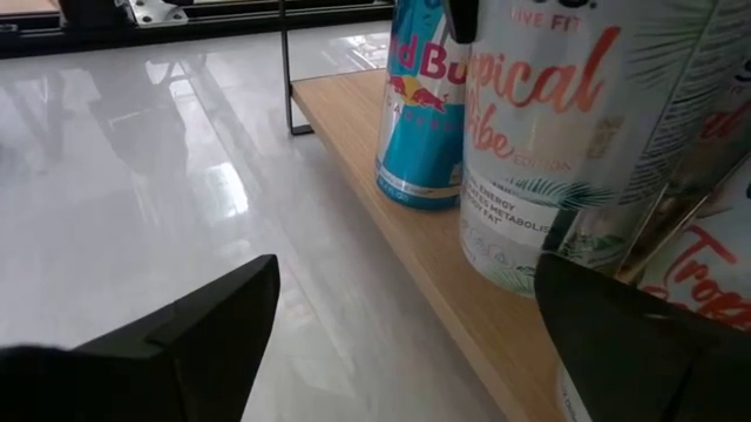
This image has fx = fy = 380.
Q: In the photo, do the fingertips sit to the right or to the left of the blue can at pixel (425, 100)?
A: left
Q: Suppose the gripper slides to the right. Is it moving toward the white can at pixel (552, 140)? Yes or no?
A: yes
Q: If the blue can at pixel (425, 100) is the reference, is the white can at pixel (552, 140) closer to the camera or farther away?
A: closer
